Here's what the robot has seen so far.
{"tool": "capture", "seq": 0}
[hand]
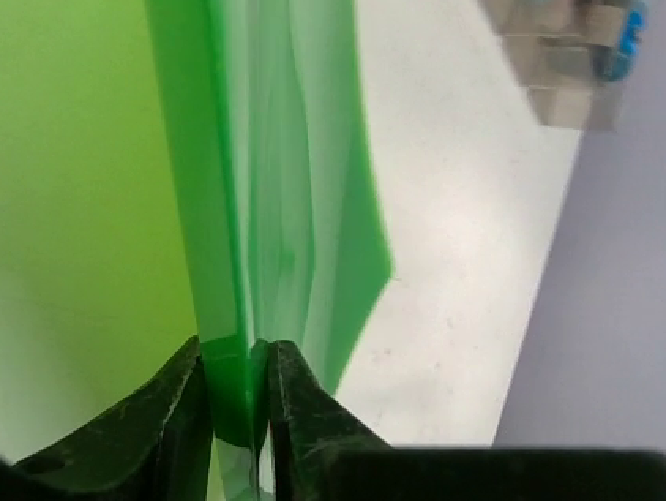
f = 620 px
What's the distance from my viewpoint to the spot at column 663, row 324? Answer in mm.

729

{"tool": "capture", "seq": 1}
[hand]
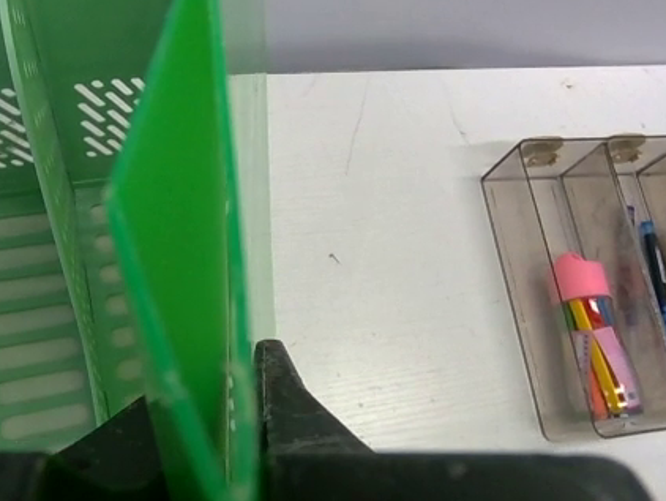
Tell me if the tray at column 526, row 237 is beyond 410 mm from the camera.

Yes

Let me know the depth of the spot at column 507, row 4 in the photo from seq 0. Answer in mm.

452

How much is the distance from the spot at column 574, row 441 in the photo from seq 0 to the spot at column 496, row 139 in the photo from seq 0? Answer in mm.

407

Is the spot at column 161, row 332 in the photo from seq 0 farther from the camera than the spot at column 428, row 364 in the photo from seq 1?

No

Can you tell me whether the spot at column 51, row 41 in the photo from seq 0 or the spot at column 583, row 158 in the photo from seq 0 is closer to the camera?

spot at column 51, row 41 in the photo from seq 0

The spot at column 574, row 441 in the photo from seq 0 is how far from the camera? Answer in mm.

742

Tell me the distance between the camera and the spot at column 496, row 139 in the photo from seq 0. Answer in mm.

528

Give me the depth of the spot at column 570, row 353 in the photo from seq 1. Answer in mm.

506

